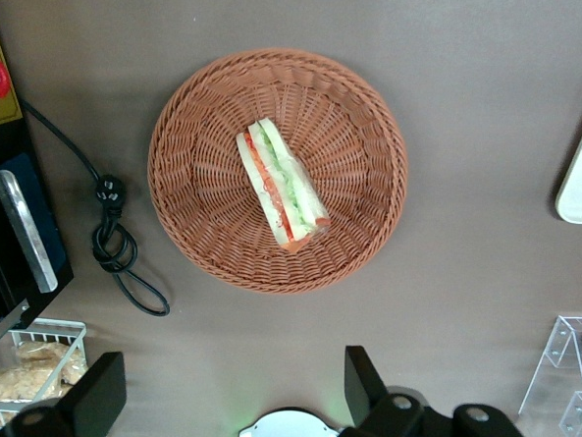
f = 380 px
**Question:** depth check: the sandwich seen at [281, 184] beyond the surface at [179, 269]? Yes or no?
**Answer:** no

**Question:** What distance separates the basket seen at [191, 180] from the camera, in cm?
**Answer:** 48 centimetres

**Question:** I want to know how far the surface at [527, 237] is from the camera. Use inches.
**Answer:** 20 inches

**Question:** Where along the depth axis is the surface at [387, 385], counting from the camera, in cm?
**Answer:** 64 centimetres

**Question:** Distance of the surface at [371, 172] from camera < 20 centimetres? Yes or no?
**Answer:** no

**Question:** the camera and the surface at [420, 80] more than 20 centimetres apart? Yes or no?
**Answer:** yes

